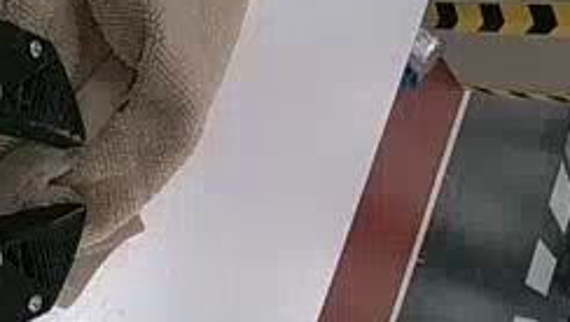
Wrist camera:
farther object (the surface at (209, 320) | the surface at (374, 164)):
surface at (374, 164)
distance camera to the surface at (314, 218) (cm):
40.7
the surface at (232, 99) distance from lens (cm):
31.0
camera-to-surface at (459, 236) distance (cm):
359.0
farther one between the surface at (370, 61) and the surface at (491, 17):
surface at (491, 17)
